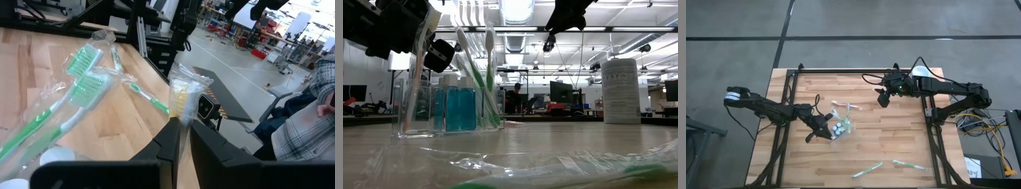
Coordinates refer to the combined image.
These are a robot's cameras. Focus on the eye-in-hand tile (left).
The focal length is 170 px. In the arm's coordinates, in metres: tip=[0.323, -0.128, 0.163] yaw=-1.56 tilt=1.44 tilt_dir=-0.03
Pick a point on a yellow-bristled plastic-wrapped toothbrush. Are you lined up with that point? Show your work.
Yellow-bristled plastic-wrapped toothbrush: at (184, 100)
Spot straight below the gripper: (184, 126)
Gap right in the image ≈ -0.005 m
Gap up in the image ≈ 0.007 m
Image right, in the arm's axes = (cos(yaw), sin(yaw)) = (cos(-1.56), sin(-1.56)) = (0.011, -1.000)
Image up, in the arm's axes = (-sin(yaw), cos(yaw)) = (1.000, 0.011)
Move = gap right × image right + gap up × image up = -0.005 × (0.011, -1.000) + 0.007 × (1.000, 0.011) = (0.007, 0.005) m
Goal = tip + move = (0.323, -0.128) + (0.007, 0.005) = (0.330, -0.123) m
Distance to move = √(0.007² + 0.005²) = 0.009 m
Lined up (within 0.02 m)? 0.009 < 0.02, so yes
